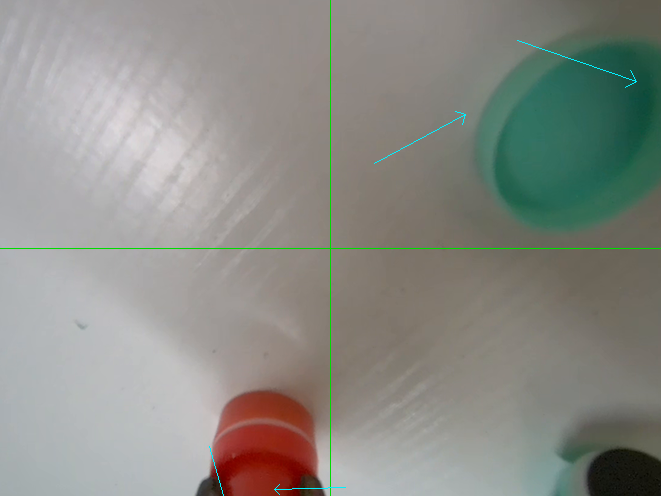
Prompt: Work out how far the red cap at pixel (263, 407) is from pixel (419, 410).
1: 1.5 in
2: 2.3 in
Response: 1

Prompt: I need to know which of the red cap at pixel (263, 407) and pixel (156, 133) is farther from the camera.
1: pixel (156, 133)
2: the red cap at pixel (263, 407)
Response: 2

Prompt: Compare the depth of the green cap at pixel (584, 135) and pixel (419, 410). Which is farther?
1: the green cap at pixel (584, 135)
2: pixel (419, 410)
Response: 2

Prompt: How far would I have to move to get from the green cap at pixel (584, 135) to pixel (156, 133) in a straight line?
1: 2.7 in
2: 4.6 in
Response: 1

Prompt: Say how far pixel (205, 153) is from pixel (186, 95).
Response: 0.4 in.

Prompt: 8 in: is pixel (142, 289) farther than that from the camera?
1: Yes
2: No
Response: 2

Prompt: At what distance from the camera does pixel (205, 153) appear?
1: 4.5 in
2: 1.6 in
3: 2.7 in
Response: 3

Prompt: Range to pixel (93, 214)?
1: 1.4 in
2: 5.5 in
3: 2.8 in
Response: 3

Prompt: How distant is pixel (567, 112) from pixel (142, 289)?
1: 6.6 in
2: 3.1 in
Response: 2

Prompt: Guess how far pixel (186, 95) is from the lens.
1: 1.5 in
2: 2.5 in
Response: 2

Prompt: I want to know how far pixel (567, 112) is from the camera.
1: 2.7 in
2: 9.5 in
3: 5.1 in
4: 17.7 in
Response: 1

